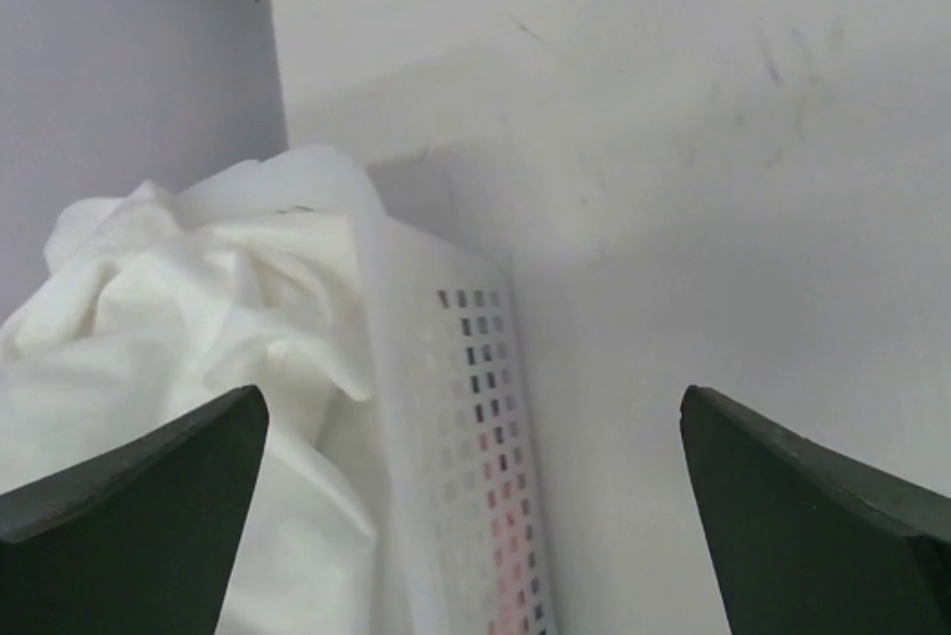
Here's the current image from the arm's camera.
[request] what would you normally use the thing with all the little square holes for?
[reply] it's normally used for holding or carrying things like laundry.
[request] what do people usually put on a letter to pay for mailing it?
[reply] a postage stamp
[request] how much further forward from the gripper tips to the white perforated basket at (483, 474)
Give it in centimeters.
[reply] 4 centimetres
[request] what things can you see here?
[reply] there's a white basket with holes, some crumpled white cloth, something pinkish-red showing through the holes, a pale scuffed surface and two dark gripper fingers.
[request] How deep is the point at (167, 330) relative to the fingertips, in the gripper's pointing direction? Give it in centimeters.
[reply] 7 centimetres
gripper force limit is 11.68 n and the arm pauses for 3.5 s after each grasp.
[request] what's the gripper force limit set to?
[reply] the gripper force limit is 11.68 n.
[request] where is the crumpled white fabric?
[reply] it's in the white plastic basket.
